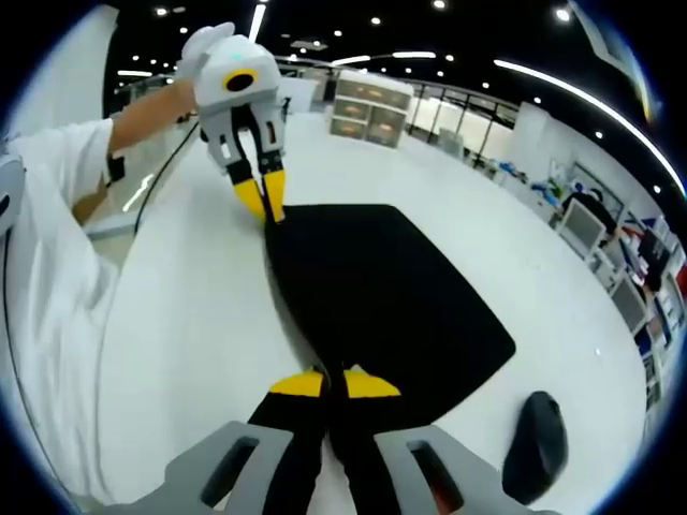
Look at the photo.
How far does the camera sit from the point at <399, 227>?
From the lens, the point at <399, 227> is about 27.0 centimeters away.
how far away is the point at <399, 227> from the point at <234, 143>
The estimated distance from the point at <399, 227> to the point at <234, 143> is 20.8 centimeters.
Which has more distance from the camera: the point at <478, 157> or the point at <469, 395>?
Comparing how far the point at <469, 395> and the point at <478, 157> are from the camera, the farther is the point at <478, 157>.
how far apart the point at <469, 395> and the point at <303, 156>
The point at <303, 156> lies at a distance from the point at <469, 395> of about 47.8 centimeters.
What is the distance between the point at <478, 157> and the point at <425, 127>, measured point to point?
A straight line from the point at <478, 157> to the point at <425, 127> would be 163.5 centimeters long.
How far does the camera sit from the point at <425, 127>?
The distance between the camera and the point at <425, 127> comes out to 482.1 centimeters.
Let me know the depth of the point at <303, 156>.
From where the picture was taken, the point at <303, 156> is about 43.3 centimeters away.
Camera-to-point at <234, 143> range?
From the lens, the point at <234, 143> is about 17.1 centimeters away.
